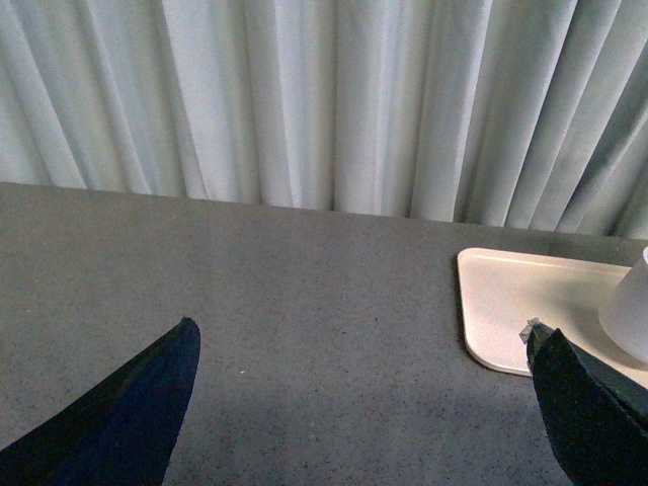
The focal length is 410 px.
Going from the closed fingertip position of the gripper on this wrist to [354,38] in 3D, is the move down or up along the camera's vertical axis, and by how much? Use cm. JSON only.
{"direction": "up", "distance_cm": 31.1}

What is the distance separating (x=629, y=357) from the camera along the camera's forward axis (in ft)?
1.362

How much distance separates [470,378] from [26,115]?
797 mm

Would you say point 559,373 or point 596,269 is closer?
point 559,373

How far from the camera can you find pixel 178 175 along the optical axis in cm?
75.1

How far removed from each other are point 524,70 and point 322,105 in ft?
0.965

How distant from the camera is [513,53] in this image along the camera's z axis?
0.544 meters

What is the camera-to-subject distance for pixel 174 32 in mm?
562

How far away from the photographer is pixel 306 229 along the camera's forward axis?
0.661 meters

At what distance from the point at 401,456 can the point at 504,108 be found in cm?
49.4

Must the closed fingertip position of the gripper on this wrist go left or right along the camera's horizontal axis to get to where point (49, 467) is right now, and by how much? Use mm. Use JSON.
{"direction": "left", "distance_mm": 48}

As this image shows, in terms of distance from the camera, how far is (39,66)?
64.1 cm

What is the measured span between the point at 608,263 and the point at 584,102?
23.2 cm

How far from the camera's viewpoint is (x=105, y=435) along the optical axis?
6.4 cm

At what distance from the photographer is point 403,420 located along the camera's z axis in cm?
34.9

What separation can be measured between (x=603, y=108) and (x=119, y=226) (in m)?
0.734

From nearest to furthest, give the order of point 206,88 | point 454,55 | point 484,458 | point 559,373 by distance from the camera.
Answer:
point 559,373, point 484,458, point 454,55, point 206,88

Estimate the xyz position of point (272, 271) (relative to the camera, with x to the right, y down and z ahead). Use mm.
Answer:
(-69, 31, 548)

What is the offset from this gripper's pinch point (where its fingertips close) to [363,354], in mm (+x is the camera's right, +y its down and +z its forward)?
(33, 88, 315)

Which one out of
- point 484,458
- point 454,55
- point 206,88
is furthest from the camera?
point 206,88

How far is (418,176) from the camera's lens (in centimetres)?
68.4

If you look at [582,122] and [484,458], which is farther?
[582,122]

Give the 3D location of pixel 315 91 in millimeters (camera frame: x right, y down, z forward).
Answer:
(-13, -249, 637)

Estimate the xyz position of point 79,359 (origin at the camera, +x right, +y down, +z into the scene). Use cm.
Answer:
(-24.4, 11.1, 39.9)

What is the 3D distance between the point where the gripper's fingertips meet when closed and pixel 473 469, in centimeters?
28.0

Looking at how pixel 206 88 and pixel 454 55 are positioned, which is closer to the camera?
pixel 454 55

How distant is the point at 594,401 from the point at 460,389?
33.1cm
